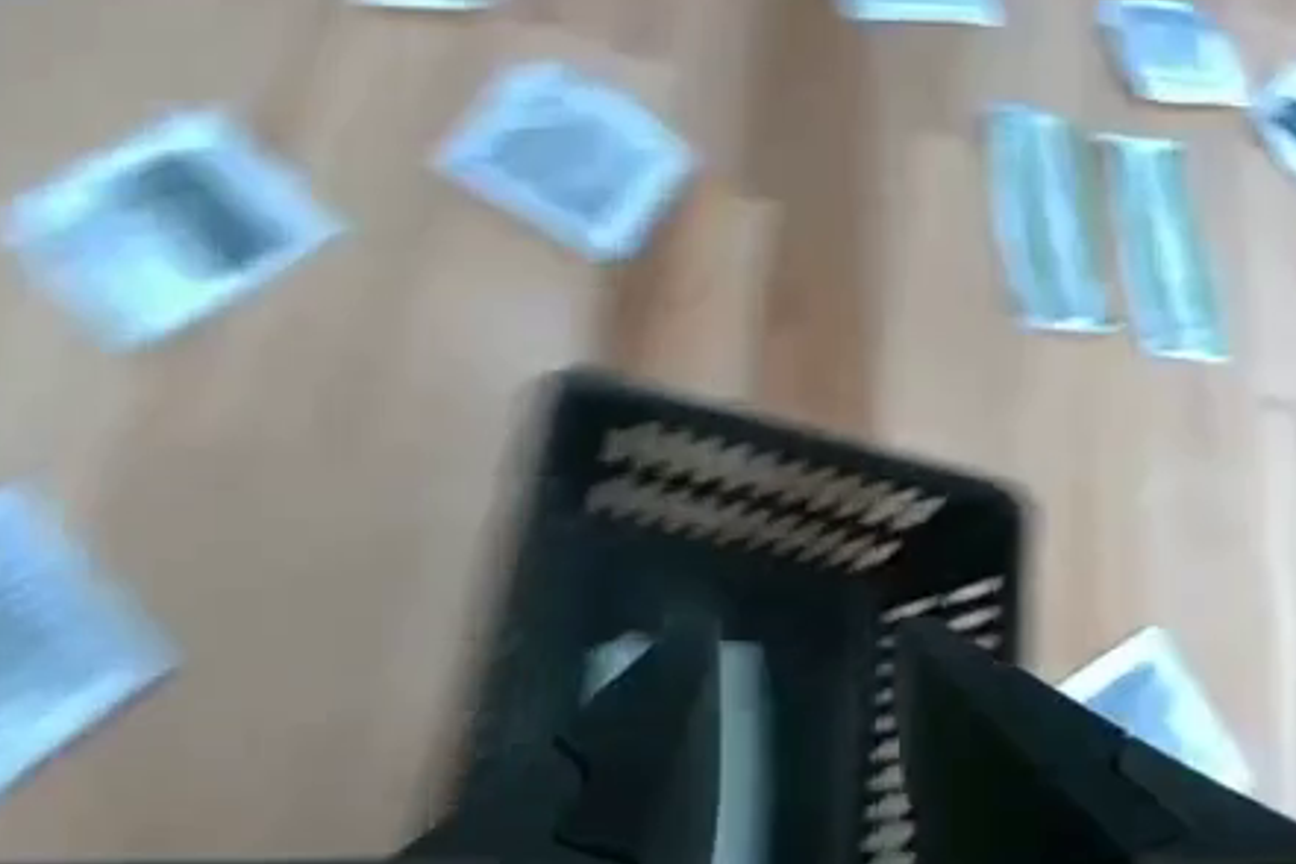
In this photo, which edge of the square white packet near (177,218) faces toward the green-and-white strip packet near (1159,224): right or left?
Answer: right
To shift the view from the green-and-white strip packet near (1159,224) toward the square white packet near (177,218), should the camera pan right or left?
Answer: left
